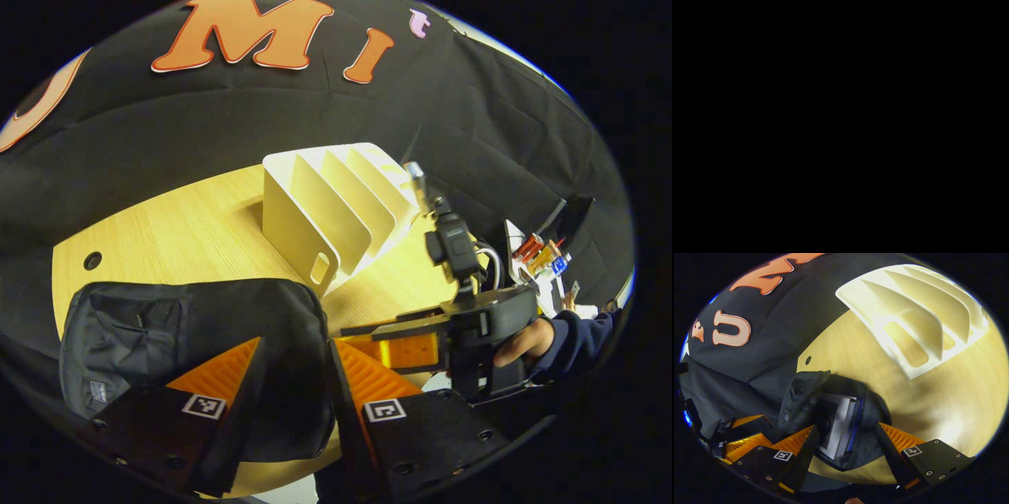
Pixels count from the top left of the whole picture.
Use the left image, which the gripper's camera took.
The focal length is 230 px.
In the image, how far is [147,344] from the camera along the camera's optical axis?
0.211m

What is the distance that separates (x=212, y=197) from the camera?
1.689 ft

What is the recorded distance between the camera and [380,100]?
0.663 meters

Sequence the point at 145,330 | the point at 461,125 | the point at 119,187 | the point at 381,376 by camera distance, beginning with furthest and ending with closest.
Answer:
the point at 461,125
the point at 119,187
the point at 145,330
the point at 381,376

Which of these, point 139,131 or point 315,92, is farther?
point 315,92

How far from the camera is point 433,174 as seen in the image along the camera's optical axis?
114.7 cm

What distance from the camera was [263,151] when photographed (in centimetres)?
59.7

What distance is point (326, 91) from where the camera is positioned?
0.509m

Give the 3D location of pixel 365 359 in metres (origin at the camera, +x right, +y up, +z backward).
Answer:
(0.019, -0.067, -0.112)

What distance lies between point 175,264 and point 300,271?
0.860 feet

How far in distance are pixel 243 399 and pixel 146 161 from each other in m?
0.574

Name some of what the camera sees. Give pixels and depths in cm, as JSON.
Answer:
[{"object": "white bookshelf", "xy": [334, 218], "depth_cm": 41.3}, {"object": "black schoolbag", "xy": [187, 342], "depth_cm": 24.0}, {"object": "wooden table", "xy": [187, 232], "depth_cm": 42.6}]

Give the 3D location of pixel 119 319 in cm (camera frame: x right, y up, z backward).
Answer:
(-33.0, -12.2, -21.0)

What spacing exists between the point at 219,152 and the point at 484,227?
1.359m

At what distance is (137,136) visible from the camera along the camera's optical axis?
0.266 meters

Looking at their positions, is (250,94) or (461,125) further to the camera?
(461,125)

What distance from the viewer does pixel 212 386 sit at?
7.2cm

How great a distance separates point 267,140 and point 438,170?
96.3 cm
